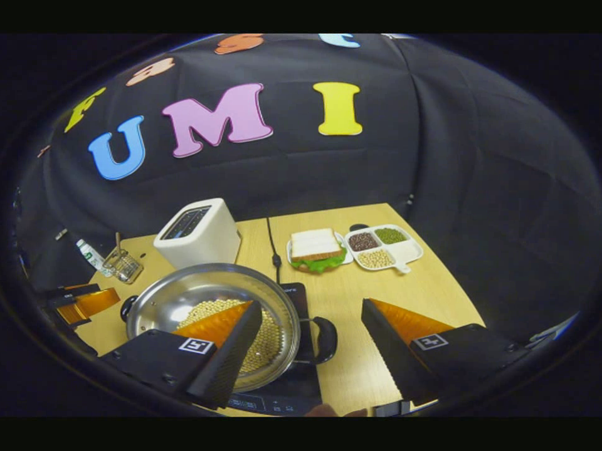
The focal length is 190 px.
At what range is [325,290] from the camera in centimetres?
31.0

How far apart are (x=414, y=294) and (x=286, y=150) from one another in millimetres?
539

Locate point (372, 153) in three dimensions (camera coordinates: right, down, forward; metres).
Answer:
(0.237, -0.280, 0.562)

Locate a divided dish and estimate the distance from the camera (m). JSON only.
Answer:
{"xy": [383, 248], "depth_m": 0.369}

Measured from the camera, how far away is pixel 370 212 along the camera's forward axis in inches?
21.12

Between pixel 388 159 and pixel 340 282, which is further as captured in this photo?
pixel 388 159

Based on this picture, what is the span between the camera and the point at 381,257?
1.136ft

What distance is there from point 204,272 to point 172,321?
116 mm

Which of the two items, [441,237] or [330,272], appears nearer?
[330,272]

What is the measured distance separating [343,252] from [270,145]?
41.3 centimetres

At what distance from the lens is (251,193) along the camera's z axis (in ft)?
2.033

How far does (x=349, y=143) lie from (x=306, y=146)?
0.138 m

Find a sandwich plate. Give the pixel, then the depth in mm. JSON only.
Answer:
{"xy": [315, 248], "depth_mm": 346}

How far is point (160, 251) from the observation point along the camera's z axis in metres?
0.290

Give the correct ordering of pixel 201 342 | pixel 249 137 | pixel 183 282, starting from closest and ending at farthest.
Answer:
pixel 201 342
pixel 183 282
pixel 249 137

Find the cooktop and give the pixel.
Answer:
(290,392)

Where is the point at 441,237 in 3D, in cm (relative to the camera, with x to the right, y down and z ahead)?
(58.8, 4.0, 62.5)

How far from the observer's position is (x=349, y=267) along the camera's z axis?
349 millimetres

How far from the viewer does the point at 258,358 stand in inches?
6.21

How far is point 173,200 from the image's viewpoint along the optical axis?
0.592m

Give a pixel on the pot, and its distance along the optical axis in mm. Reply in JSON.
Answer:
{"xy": [182, 302], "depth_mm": 232}
